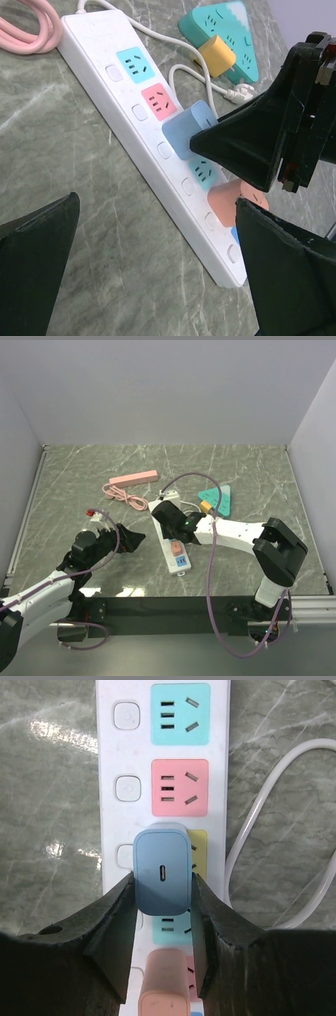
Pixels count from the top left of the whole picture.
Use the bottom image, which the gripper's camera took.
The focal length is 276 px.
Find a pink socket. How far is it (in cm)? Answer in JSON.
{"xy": [180, 786], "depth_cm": 16.4}
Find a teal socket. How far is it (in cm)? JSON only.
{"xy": [180, 714], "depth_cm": 15.8}
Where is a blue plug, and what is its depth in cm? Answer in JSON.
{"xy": [162, 864], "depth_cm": 13.0}
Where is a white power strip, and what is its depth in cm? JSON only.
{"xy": [127, 750], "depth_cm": 16.2}
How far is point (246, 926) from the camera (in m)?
0.080
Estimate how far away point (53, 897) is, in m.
0.210
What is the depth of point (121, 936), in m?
0.108
